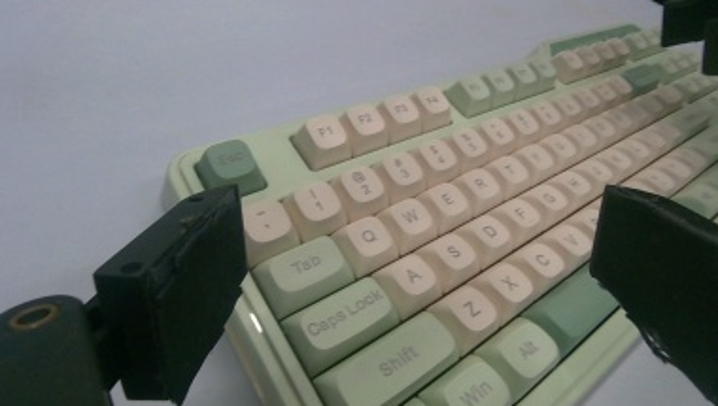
> Camera-to-pixel <239, 335> range (cm)?
12.4 centimetres
> Camera-to-pixel <201, 289> range (cm)?
7.6 centimetres
> Camera-to-pixel <522, 176> range (cm)?
17.2 centimetres
> Camera-to-pixel <380, 104> range (cm)?
17.5 centimetres
> Camera-to-pixel <677, 219> range (cm)?
7.0 centimetres
> Camera-to-pixel <140, 372> range (cm)?
6.6 centimetres
> Estimate how far from the lens pixel <407, 34> is. (in cm)
30.3 centimetres
